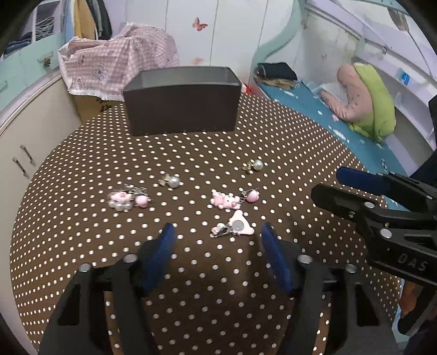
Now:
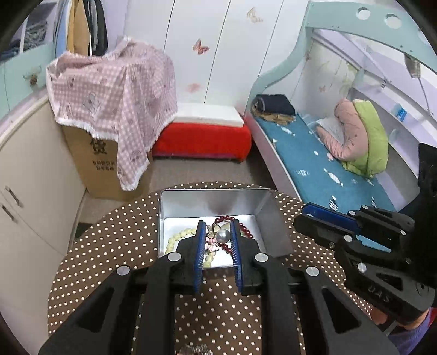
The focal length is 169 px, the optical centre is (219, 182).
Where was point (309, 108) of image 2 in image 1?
[312, 75]
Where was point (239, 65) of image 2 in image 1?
[238, 37]
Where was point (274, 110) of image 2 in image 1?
[275, 75]
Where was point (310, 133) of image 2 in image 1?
[314, 98]
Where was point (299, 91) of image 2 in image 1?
[300, 59]
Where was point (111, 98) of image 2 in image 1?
[117, 65]
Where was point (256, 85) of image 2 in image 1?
[257, 55]
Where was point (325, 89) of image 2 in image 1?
[327, 57]
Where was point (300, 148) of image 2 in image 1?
[303, 107]
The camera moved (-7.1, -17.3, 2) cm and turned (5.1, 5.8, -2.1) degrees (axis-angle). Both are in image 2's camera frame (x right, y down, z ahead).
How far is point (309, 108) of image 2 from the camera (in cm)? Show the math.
Match in image 1: (312, 75)
Lens distortion: too large to triangulate
Estimated depth ≈ 149.5 cm
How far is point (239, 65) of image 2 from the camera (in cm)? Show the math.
Match in image 1: (238, 37)
Lens distortion: too large to triangulate
Estimated depth ≈ 115.1 cm
